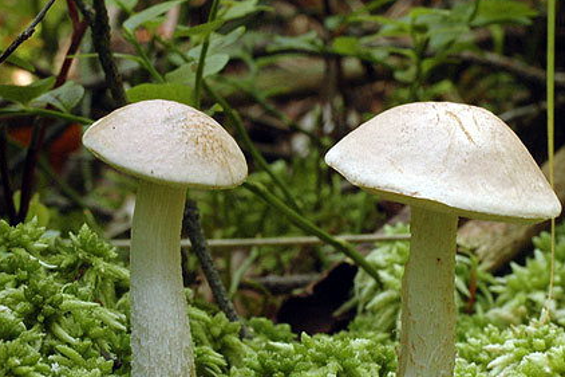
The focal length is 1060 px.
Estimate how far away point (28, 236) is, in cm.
27.7
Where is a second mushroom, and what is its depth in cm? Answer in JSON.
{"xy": [434, 195], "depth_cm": 21.2}
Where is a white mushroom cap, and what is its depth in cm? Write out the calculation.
Position in the image: (446, 164)
Edge pixels: (342, 140), (556, 196)
Size in pixels = √((556 − 342)² + (196 − 140)²) = 221 px
Actual size ≈ 4.6 cm
Depth = focal length × actual size / size in pixels = 1060 × 4.6 / 221 = 22.1 cm
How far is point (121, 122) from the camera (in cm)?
23.0
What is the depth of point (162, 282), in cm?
25.0
